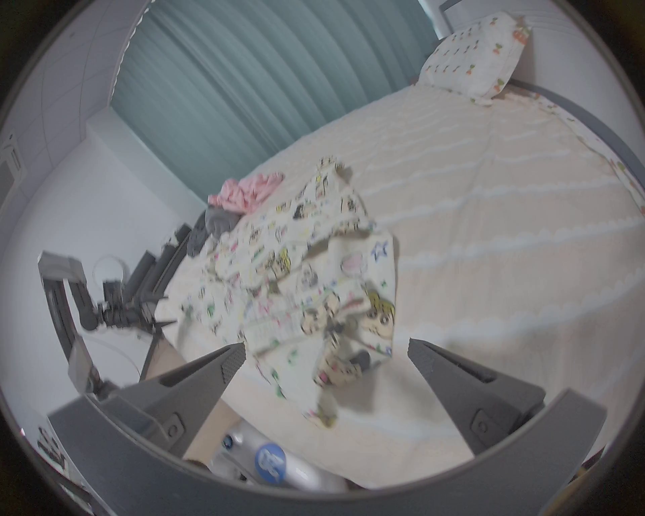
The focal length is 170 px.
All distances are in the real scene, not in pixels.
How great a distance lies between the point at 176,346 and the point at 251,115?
1.826 metres

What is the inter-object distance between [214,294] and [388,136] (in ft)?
1.900

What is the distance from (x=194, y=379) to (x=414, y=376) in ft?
0.495

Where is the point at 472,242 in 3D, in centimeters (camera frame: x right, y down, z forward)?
(15.4, -1.6, 14.3)

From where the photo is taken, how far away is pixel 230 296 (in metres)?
0.313

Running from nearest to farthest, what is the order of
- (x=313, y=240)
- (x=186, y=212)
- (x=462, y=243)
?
(x=462, y=243) → (x=313, y=240) → (x=186, y=212)

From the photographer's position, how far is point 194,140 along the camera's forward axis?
146.7cm

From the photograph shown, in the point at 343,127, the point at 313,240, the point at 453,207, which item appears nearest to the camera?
the point at 453,207

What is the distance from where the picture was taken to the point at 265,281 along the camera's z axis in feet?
0.930

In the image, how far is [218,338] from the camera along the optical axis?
28.3cm

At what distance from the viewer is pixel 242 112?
123.5 cm

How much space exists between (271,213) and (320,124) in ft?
4.468

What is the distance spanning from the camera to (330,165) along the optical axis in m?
0.352

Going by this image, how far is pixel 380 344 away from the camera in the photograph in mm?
145

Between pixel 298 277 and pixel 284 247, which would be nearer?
pixel 298 277

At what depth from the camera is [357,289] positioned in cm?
17.4

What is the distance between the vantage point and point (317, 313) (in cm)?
17.6

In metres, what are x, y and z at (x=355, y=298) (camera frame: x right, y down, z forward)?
(0.033, 0.040, 0.168)

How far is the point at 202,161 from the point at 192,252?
5.463ft

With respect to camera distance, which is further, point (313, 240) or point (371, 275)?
point (313, 240)

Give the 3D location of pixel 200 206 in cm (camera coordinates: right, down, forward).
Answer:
(-188.3, -80.7, 230.0)

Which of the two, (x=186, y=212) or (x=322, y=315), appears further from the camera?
(x=186, y=212)

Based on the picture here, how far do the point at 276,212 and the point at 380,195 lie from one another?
0.256 m
